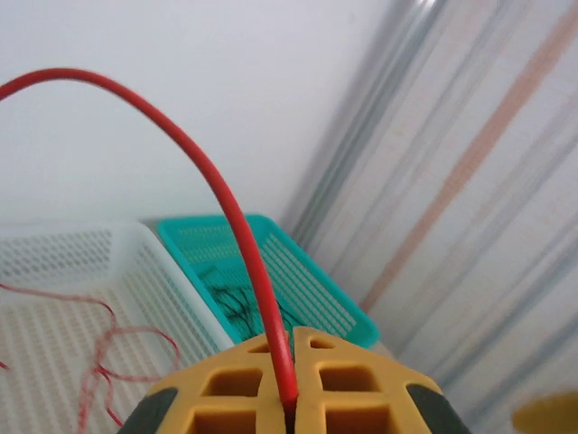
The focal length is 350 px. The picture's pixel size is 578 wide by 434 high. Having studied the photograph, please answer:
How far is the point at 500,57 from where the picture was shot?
0.64m

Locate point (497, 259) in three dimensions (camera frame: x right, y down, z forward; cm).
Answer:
(39.7, 8.3, 65.5)

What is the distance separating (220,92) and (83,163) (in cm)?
24.6

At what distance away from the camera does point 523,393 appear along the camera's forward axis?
635 mm

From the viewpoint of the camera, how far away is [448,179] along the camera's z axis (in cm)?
70.6

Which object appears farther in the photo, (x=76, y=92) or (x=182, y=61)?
(x=182, y=61)

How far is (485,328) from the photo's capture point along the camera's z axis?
671 millimetres

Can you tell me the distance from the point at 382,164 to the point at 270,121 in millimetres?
273

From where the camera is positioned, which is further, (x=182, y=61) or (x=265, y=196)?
(x=265, y=196)

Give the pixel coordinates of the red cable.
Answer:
(227,208)

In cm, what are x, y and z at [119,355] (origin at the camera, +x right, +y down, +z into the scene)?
(-22.2, 18.9, 46.8)

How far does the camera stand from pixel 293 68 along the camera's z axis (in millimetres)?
672

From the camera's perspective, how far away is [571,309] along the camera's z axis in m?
0.59

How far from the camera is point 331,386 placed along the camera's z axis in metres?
0.07

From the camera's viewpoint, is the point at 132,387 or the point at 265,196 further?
the point at 265,196

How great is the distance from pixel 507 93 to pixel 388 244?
372mm

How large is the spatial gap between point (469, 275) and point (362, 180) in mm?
305

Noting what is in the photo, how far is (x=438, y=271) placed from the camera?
0.73 m
